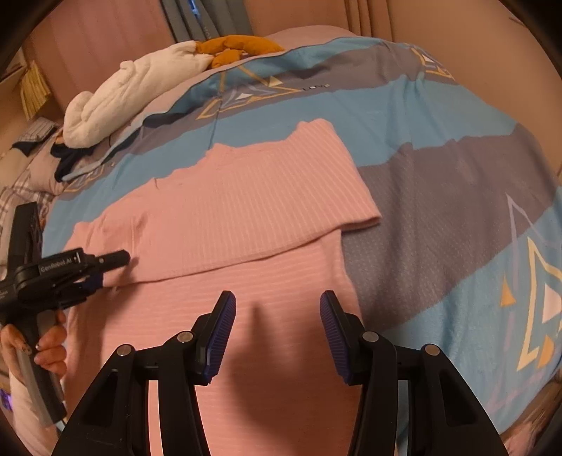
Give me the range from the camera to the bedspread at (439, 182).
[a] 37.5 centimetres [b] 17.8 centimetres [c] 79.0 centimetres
b

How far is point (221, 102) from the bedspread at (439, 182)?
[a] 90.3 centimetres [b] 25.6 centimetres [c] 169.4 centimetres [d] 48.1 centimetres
d

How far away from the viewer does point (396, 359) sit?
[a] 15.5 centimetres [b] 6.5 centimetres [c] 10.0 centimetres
b

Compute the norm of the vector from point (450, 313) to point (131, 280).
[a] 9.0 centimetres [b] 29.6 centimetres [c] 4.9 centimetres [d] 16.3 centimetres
b

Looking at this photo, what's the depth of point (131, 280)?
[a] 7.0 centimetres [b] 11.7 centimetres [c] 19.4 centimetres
c

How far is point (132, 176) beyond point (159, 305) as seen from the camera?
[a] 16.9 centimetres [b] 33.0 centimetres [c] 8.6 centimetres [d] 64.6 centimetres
a

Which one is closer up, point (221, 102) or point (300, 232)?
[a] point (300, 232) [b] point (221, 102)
a

